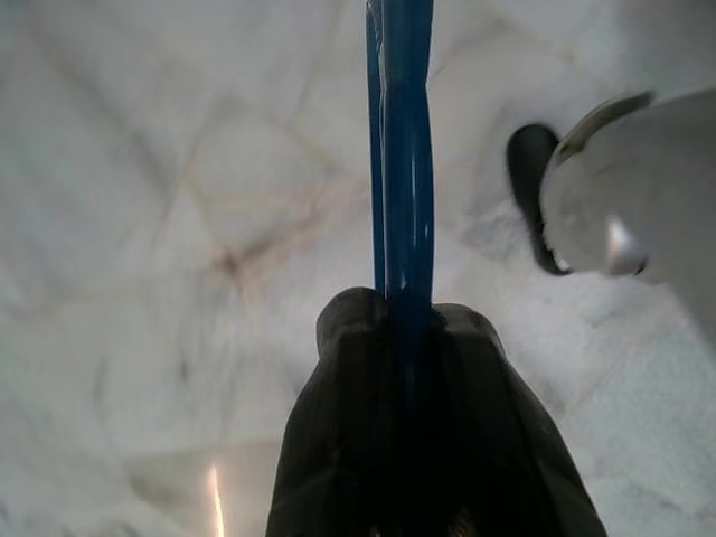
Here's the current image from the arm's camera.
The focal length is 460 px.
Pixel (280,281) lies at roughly 66cm from the camera.
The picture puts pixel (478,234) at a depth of 62cm.
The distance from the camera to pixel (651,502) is 68cm.
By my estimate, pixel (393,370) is 7cm from the camera.
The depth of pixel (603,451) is 65cm.
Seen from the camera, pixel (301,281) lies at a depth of 65cm.
